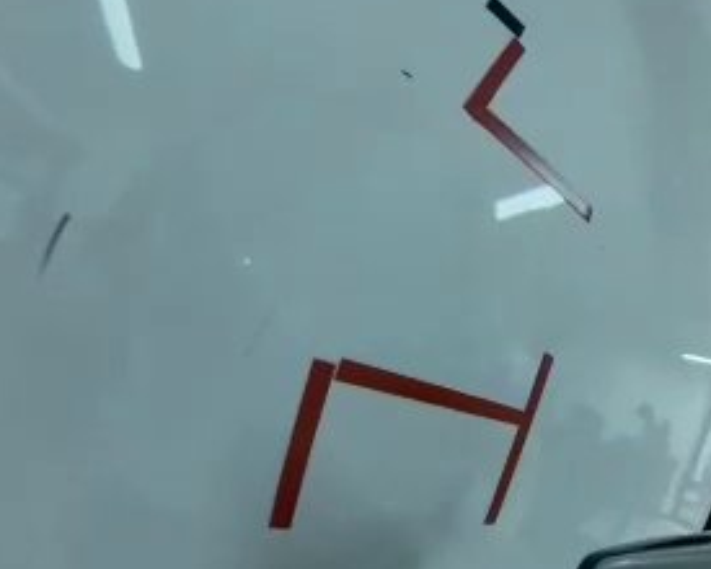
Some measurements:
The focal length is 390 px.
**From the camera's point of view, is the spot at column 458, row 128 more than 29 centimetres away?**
No

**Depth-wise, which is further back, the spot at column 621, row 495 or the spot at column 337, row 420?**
Between the spot at column 621, row 495 and the spot at column 337, row 420, the greater distance from the camera belongs to the spot at column 621, row 495.

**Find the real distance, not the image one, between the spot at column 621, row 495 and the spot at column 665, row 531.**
The spot at column 621, row 495 and the spot at column 665, row 531 sit about 22.4 centimetres from each other.

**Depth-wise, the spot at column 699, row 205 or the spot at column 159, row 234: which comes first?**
Measured from the camera, the closer of the spot at column 699, row 205 and the spot at column 159, row 234 is the spot at column 159, row 234.

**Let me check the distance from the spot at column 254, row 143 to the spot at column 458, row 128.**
The vector from the spot at column 254, row 143 to the spot at column 458, row 128 has a length of 9.7 centimetres.

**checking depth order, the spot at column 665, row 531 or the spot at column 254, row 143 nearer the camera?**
Weighing the spot at column 665, row 531 against the spot at column 254, row 143 for camera distance, the nearer is the spot at column 254, row 143.

